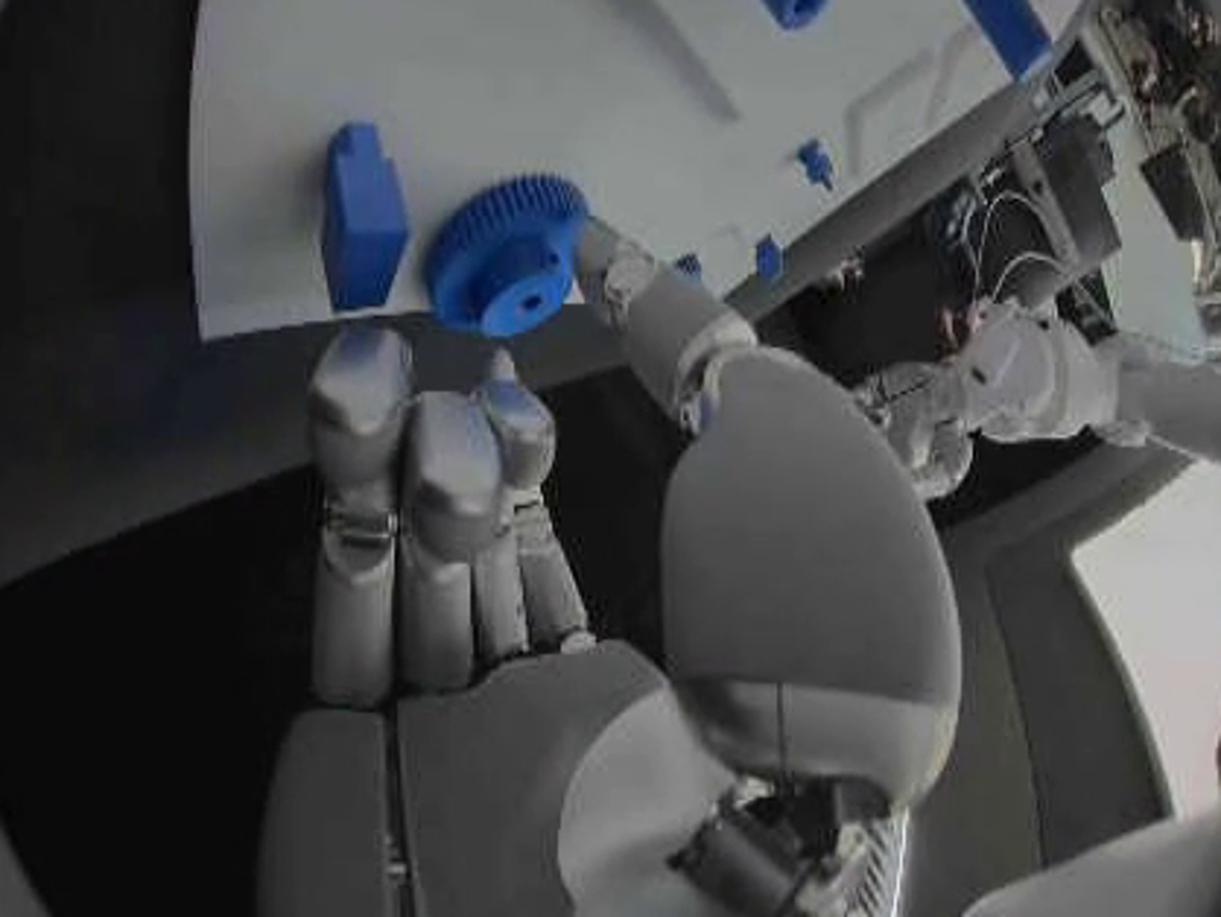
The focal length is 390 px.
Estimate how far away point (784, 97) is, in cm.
12.3
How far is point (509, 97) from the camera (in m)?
0.080
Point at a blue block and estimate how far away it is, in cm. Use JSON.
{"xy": [363, 211], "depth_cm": 5.8}
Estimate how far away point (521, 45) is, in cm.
6.9
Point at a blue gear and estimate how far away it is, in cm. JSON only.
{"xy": [512, 252], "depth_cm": 11.4}
